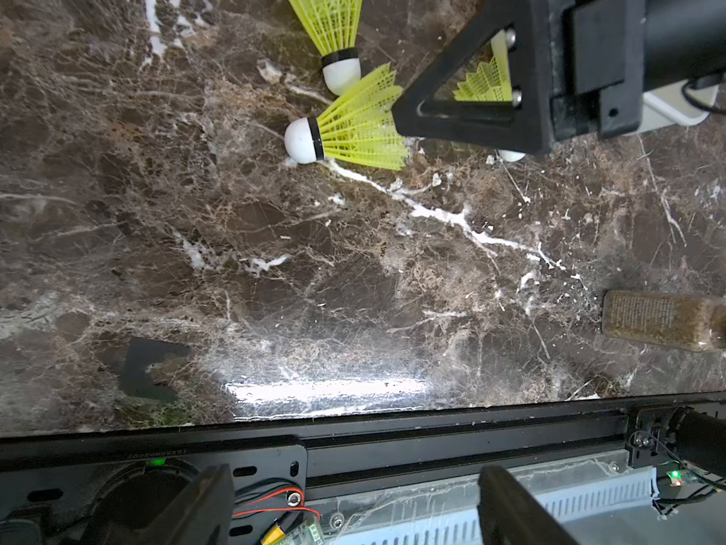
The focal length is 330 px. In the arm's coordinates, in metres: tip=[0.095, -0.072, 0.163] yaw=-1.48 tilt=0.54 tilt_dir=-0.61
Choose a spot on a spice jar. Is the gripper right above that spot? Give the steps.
Spice jar: at (696, 324)
Going straight down, the gripper lands at: (275, 353)
Error right in the image ≈ 0.370 m
Error up in the image ≈ 0.012 m
Image right, in the arm's axes = (cos(yaw), sin(yaw)) = (cos(-1.48), sin(-1.48)) = (0.091, -0.996)
Image up, in the arm's axes = (-sin(yaw), cos(yaw)) = (0.996, 0.091)
Move = error right × image right + error up × image up = 0.370 × (0.091, -0.996) + 0.012 × (0.996, 0.091) = (0.046, -0.367) m
New position = tip + move = (0.095, -0.072) + (0.046, -0.367) = (0.141, -0.439) m
Length of the move = √(0.046² + (-0.367)²) = 0.370 m
Lined up (within 0.02 m)? 0.370 ≥ 0.02, so no
